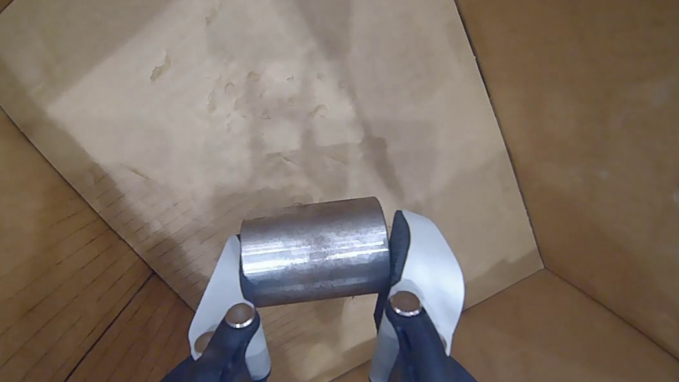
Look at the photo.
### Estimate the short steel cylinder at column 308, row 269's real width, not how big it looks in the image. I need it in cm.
3.3 cm

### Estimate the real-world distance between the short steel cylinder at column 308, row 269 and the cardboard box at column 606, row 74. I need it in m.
0.118 m

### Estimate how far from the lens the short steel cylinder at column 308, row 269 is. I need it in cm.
10.3 cm

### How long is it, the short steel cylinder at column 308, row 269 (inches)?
1.9 in

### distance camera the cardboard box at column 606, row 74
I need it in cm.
9.5 cm

